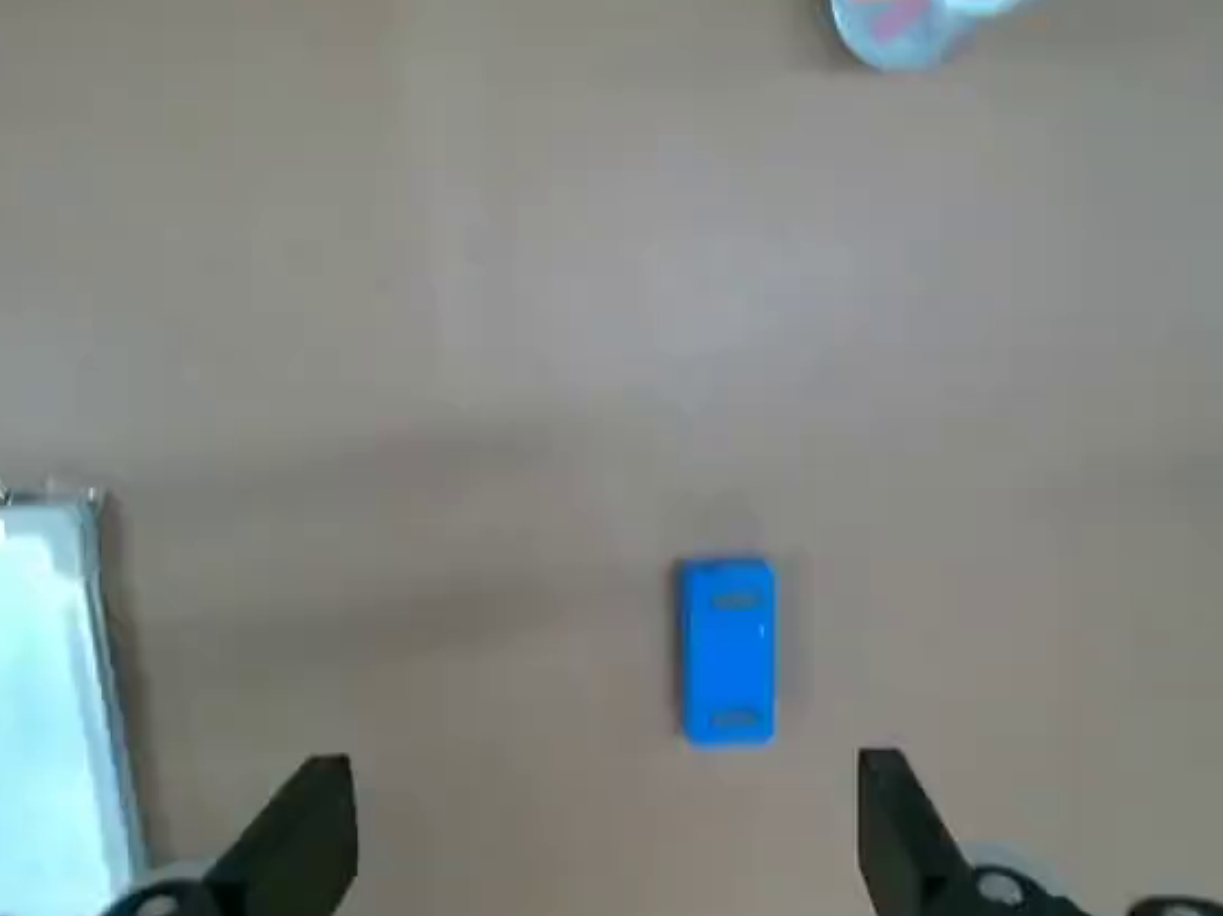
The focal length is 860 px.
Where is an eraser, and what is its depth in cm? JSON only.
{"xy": [725, 647], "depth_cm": 49.7}
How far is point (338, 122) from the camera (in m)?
0.48
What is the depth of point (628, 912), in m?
0.54
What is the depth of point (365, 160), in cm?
47.9
